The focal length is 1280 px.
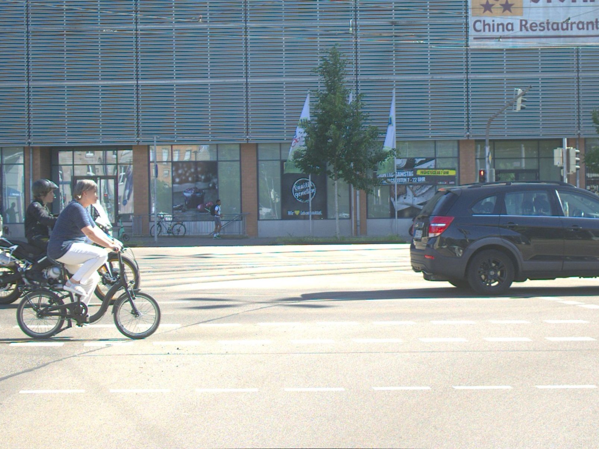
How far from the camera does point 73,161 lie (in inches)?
2586

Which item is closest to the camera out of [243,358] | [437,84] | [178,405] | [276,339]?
[178,405]

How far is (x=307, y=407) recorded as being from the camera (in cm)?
952

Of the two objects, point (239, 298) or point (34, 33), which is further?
point (34, 33)

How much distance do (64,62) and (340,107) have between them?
55.3 feet

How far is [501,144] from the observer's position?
64.8 metres

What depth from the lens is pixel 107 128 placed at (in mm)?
63036

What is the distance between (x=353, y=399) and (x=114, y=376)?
7.28 feet

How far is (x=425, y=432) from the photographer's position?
8548mm

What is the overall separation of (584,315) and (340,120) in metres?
37.9

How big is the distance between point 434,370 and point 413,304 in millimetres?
6235

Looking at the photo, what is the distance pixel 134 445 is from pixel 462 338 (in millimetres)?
6426

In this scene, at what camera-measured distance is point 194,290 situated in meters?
20.4

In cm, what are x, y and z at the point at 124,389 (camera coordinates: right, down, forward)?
(-140, 131, 1027)

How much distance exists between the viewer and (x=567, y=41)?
61762 millimetres

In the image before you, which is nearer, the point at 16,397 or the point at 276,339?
the point at 16,397

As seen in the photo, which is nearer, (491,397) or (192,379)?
(491,397)

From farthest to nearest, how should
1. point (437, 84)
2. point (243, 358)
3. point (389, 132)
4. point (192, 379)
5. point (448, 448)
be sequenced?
point (437, 84) > point (389, 132) > point (243, 358) > point (192, 379) > point (448, 448)

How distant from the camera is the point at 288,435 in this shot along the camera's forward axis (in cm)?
838

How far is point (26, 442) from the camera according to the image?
8100mm

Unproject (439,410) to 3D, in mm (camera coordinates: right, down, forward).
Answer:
(1030, 1358, 9439)

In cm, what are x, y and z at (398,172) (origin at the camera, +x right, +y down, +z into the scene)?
(485, -254, 6297)

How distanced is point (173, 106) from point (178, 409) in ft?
178
